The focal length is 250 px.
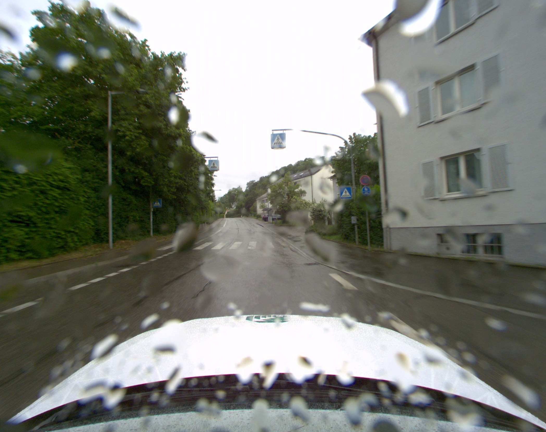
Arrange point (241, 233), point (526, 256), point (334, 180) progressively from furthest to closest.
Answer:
1. point (334, 180)
2. point (241, 233)
3. point (526, 256)

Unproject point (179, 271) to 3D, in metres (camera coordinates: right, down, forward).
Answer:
(-2.85, 1.66, 7.59)

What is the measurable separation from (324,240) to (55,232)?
13.3 meters

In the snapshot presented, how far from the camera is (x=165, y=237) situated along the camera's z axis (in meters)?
19.5

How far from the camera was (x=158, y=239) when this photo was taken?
1775 cm

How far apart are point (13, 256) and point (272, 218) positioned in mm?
36996

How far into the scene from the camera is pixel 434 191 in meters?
9.40

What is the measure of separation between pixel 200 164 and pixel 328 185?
146ft

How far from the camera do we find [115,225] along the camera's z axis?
13.5 m

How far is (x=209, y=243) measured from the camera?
16263mm

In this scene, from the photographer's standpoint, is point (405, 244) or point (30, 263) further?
point (405, 244)

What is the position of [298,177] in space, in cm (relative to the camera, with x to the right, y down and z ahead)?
(580, -880, 5995)

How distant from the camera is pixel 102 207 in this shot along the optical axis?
41.0ft

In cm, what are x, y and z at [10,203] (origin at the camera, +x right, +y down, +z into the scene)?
(-826, -38, 762)

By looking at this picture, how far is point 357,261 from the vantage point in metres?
8.67

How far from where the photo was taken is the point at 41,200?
8.53m

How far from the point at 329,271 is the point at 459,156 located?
6048 mm

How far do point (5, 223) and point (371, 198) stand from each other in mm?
13246

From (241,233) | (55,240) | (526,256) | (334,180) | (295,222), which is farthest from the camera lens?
(334,180)

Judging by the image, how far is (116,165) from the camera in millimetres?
14058

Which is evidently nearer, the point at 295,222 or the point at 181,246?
the point at 181,246

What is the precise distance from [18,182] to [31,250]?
2.27 metres

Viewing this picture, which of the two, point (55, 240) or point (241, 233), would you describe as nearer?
point (55, 240)
